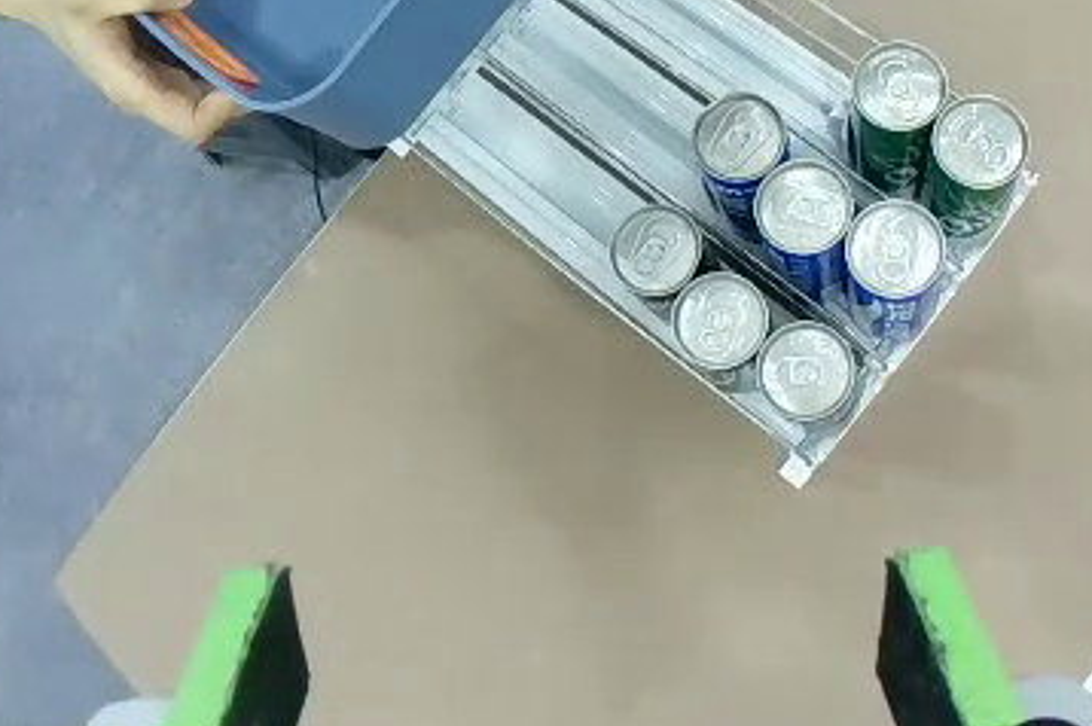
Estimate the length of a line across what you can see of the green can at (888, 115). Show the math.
Actual size ≈ 4.4 cm
Edge pixels: (852, 105), (932, 127)
Size in the image = √((932 - 852)² + (127 - 105)²) = 83 px
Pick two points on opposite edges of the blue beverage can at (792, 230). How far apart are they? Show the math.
Actual size ≈ 4.6 cm
Edge pixels: (757, 230), (846, 230)
Size in the image = 846 - 757 = 89 px
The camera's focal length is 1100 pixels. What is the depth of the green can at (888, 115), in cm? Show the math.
Depth = focal length × actual size / size in the image = 1100 × 4.4 / 83 = 58.3 cm
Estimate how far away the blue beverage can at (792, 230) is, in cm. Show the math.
Depth = focal length × actual size / size in the image = 1100 × 4.6 / 89 = 56.9 cm
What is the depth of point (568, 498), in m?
0.693
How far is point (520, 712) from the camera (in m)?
0.664
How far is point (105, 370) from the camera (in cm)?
180.2
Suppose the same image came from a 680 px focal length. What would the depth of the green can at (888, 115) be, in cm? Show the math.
Depth = focal length × actual size / size in the image = 680 × 4.4 / 83 = 36.0 cm
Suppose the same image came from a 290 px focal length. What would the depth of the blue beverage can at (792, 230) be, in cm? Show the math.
Depth = focal length × actual size / size in the image = 290 × 4.6 / 89 = 15.0 cm
